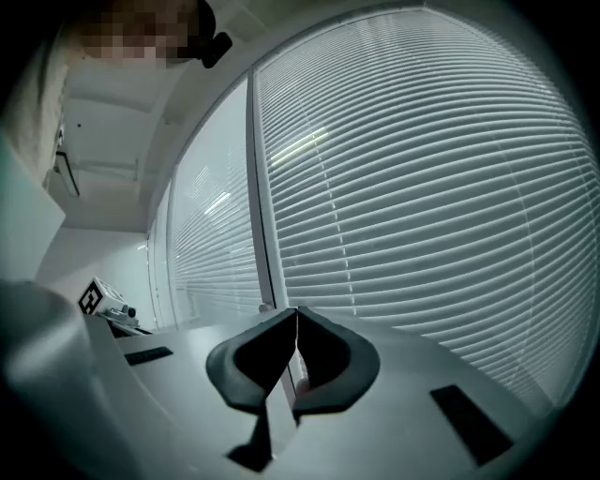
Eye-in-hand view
Depth to the spot at pixel (181, 149), please. No need to be exact.
37 inches.

Depth to the spot at pixel (259, 114), please. No need to be exact.
16 inches.

Depth to the spot at pixel (339, 300), please. No need to be exact.
9 inches.

Depth to the spot at pixel (353, 196), please. No need to be exact.
9 inches.

Depth to the spot at pixel (213, 202), please. No need to be exact.
20 inches.

Depth to the spot at pixel (314, 122), please. No need to be exact.
11 inches.

Please report the distance between the lens and the spot at pixel (313, 215). No need to be exact.
11 inches.

